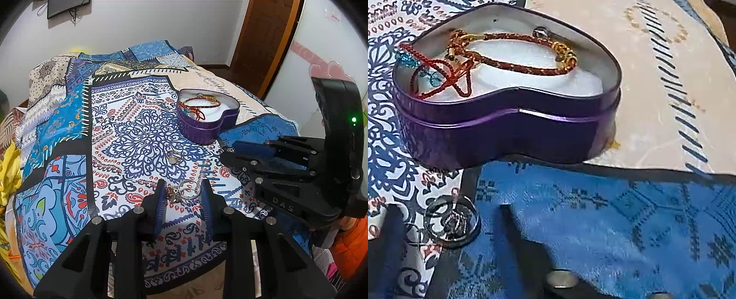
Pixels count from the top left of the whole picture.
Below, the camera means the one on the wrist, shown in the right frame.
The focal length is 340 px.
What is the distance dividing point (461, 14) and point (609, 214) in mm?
128

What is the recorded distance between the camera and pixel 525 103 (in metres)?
0.13

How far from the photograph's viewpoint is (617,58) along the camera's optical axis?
0.21m

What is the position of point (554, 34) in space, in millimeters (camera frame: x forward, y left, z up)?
(178, -3, 62)

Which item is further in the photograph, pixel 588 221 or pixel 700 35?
pixel 700 35

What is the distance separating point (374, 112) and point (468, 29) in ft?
0.23

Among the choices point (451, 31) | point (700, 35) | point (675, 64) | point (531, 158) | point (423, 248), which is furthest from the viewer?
point (700, 35)

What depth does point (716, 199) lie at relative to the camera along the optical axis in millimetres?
140

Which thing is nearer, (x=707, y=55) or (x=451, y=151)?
(x=451, y=151)

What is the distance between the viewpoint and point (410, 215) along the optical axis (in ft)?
0.40

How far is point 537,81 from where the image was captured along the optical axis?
0.504ft

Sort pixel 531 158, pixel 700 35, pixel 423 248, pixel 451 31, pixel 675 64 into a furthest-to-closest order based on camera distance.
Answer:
pixel 700 35, pixel 675 64, pixel 451 31, pixel 531 158, pixel 423 248

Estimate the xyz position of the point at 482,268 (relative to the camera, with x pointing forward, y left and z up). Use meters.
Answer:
(0.115, 0.023, -0.043)

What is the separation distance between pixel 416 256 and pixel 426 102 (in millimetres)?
58

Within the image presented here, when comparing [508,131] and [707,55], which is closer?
[508,131]

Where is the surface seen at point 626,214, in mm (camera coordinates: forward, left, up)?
(131, -31, -25)

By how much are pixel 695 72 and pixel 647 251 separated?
0.14 meters

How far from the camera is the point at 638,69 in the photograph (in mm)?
202

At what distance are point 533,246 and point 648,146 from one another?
0.08m

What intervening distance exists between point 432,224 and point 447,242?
0.01 meters

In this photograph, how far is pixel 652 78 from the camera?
0.20 meters

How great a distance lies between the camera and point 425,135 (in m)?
0.13

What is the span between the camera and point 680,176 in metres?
0.15
